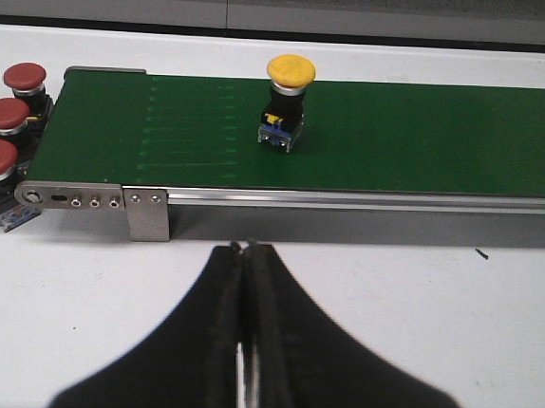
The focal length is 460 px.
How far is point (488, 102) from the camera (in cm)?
46.6
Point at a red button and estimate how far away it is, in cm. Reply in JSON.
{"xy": [23, 76], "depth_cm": 44.0}
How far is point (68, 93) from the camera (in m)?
0.434
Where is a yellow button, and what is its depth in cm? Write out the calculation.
Position in the image: (291, 70)
Edge pixels: (267, 70), (314, 70)
Size in the image = 314 − 267 = 47 px
True size ≈ 3.7 cm
Depth = focal length × true size ÷ size in the image = 460 × 3.7 ÷ 47 = 36.2 cm
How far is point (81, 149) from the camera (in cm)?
38.4
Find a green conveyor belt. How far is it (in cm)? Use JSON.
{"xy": [130, 128], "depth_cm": 40.7}
